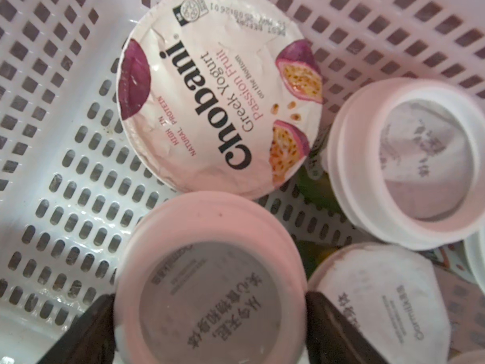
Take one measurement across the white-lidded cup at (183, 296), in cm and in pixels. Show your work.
Real size ≈ 6.0 cm
Endpoints: (116, 296), (304, 296)
Size in the image = 304 - 116 = 188 px
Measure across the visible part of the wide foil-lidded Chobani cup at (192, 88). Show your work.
Real size ≈ 9.5 cm
Endpoints: (118, 81), (322, 101)
Size in the image = √((322 - 118)² + (101 - 81)²) = 205 px
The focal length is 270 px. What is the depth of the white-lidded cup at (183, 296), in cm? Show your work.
Distance = focal length × real size / size in the image = 270 × 6.0 / 188 = 8.6 cm
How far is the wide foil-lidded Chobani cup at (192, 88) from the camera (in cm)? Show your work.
Distance = focal length × real size / size in the image = 270 × 9.5 / 205 = 12.5 cm
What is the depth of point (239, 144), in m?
0.124
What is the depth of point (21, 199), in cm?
15.8
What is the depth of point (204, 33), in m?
0.126
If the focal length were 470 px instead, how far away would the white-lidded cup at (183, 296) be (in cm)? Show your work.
Distance = focal length × real size / size in the image = 470 × 6.0 / 188 = 15.0 cm
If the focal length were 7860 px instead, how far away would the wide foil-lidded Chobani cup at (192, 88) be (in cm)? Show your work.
Distance = focal length × real size / size in the image = 7860 × 9.5 / 205 = 364.2 cm
